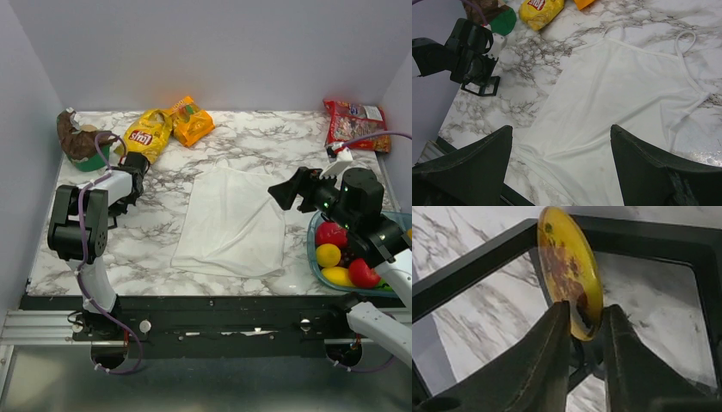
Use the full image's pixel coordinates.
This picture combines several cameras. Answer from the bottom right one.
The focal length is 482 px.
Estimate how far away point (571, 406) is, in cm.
25.0
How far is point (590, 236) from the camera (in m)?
0.15
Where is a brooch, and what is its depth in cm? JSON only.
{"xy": [569, 271], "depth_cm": 15.0}
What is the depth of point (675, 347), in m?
0.16
